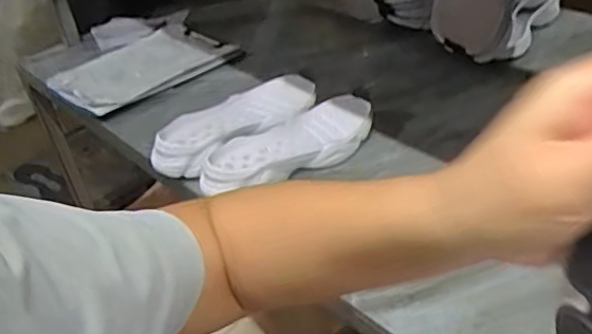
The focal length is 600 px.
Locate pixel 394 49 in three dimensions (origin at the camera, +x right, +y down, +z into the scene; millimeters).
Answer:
(184, -220, 1122)

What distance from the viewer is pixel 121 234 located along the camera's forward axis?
1.073ft

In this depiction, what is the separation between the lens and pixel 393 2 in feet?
3.56

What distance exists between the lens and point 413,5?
1087 millimetres

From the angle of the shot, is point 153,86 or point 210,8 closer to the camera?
point 153,86

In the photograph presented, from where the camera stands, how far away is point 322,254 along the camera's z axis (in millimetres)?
323

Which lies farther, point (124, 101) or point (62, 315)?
point (124, 101)

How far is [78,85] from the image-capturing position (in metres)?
1.05

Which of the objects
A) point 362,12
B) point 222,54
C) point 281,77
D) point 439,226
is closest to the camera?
point 439,226

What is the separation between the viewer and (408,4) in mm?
1085

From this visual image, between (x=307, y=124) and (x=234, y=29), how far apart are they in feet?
1.52

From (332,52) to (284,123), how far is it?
1.008 ft

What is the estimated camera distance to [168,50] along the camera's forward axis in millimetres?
1162

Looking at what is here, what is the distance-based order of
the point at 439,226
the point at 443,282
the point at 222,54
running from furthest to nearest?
the point at 222,54
the point at 443,282
the point at 439,226

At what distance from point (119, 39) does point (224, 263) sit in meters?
0.97

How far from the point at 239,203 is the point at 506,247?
0.613ft

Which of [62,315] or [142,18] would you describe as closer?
[62,315]

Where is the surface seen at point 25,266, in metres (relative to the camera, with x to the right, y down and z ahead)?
(-0.120, 0.044, 0.268)

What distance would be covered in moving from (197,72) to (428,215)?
34.21 inches

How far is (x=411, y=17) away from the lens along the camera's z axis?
1.12 m

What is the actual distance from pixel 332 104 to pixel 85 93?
427 millimetres

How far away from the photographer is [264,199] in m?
0.38

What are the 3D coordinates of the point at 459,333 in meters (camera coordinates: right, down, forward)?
(0.160, 0.163, 0.590)
